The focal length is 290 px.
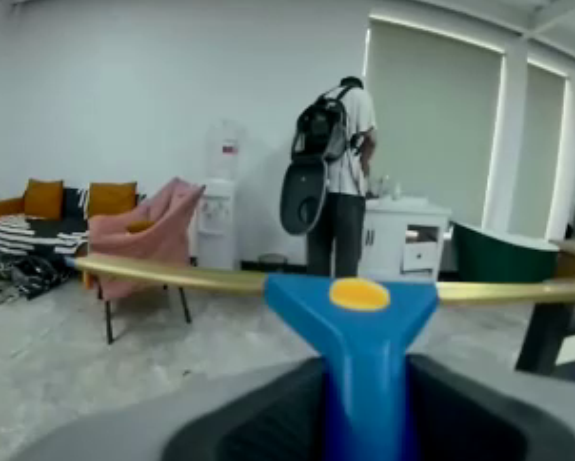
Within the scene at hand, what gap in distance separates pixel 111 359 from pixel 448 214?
2438 millimetres

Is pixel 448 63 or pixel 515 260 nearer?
pixel 515 260

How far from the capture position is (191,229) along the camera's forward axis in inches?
102.16

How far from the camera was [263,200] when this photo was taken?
2.56 metres

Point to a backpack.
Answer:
(320, 130)

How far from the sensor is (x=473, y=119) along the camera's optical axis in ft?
7.81

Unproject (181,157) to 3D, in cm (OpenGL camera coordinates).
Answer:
(-95.4, 63.7, -253.8)

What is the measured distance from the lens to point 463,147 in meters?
2.46

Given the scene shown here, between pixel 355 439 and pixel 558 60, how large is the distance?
404.3cm

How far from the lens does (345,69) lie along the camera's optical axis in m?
2.29

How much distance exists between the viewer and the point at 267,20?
2.23 m

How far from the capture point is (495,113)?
234.4cm

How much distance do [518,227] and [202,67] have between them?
12.009ft

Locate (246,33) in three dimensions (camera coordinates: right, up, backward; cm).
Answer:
(-43.2, 171.7, -227.1)

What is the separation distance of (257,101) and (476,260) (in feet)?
7.65

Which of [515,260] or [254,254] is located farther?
[254,254]

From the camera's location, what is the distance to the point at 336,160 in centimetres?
162.4

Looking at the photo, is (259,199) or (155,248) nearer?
(155,248)
